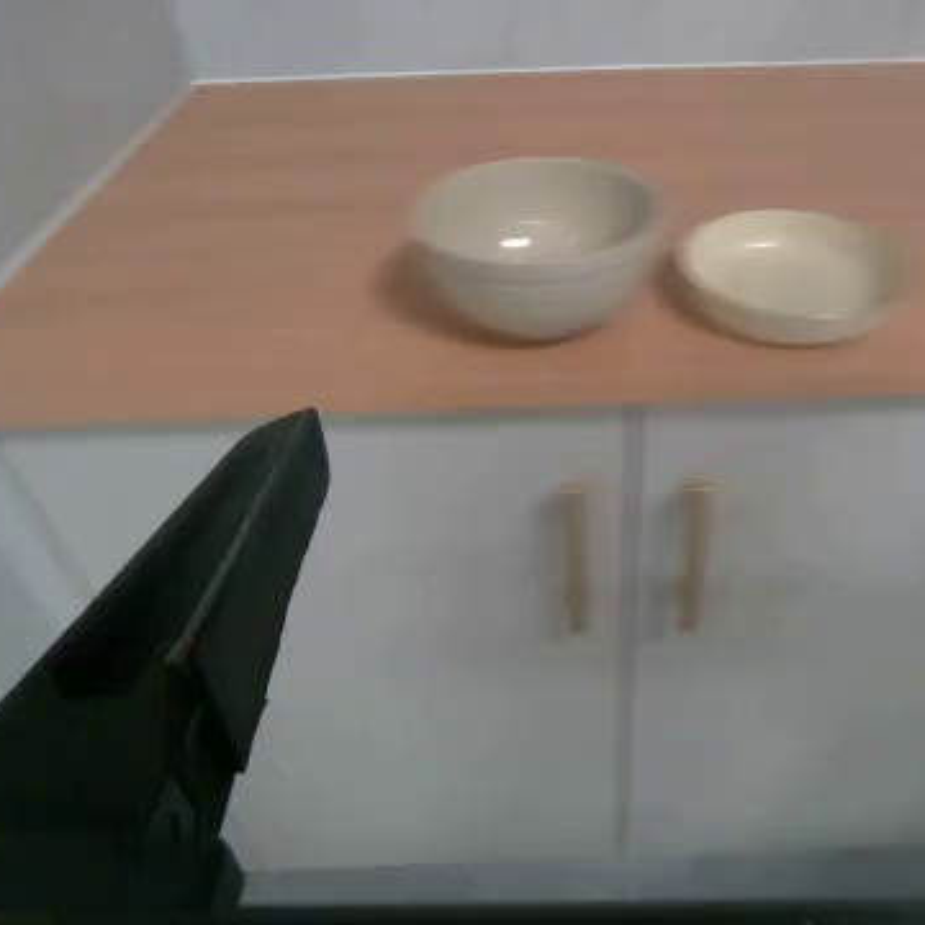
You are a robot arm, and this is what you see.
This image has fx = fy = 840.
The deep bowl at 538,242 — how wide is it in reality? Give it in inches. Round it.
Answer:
5 in
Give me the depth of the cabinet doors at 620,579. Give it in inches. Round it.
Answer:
24 in
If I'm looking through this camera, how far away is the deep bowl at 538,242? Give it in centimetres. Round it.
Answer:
53 cm
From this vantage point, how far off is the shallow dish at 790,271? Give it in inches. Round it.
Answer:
22 in
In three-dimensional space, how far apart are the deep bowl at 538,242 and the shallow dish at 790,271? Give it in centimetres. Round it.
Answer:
17 cm
